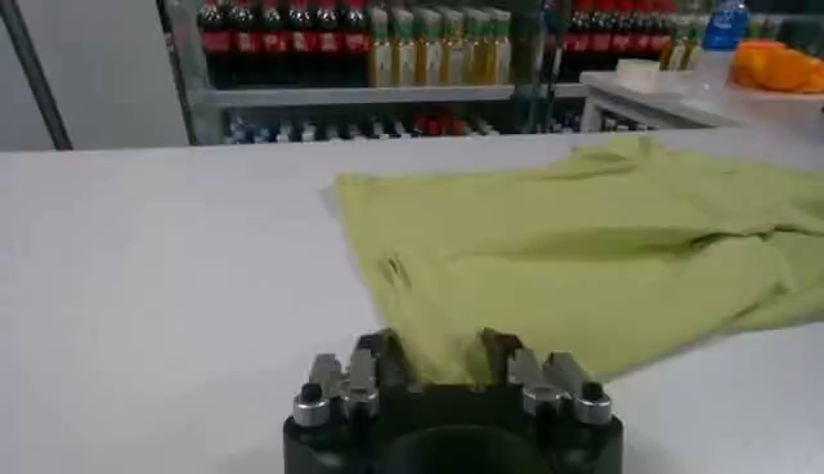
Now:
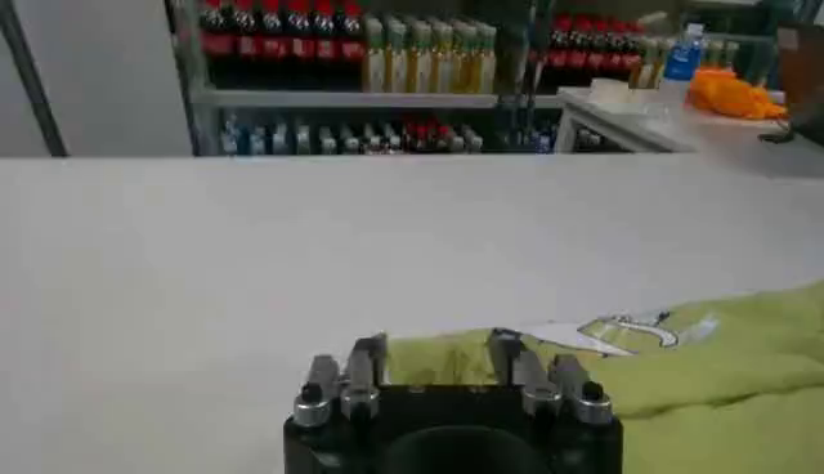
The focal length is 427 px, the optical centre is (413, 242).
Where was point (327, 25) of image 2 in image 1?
[329, 17]
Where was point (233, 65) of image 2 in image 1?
[233, 63]
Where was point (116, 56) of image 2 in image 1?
[124, 65]
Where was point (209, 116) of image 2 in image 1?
[215, 121]
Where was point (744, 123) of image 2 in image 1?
[799, 97]
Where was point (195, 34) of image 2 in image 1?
[194, 33]
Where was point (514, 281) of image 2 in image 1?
[530, 275]
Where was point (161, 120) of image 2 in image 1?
[170, 128]
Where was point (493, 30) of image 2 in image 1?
[507, 15]
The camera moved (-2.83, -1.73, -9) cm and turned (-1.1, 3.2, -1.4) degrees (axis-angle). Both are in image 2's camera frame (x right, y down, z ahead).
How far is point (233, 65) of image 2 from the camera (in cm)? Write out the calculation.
Match in image 1: (233, 63)
Lens distortion: small
Without the rotation = (233, 63) rotated by (1.1, -3.2, 1.4) degrees = (207, 44)
Shift in x = 207 - 233 = -26 px
Pixels from centre = 207 - 413 = -206 px
Depth = (focal length * move right - pixels from centre * move ahead) / shift = (427 * (-2.83) - (-206) * (-9)) / (-26) = (-1208.41 - 1854) / (-26) = -3062.41 / (-26) = 117.8 cm
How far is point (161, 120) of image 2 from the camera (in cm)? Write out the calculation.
Match in image 1: (170, 128)
Lens distortion: small
Without the rotation = (170, 128) rotated by (1.1, -3.2, 1.4) degrees = (139, 109)
Shift in x = 139 - 161 = -22 px
Pixels from centre = 139 - 413 = -274 px
Depth = (focal length * move right - pixels from centre * move ahead) / shift = (427 * (-2.83) - (-274) * (-9)) / (-22) = (-1208.41 - 2466) / (-22) = -3674.41 / (-22) = 167.0 cm
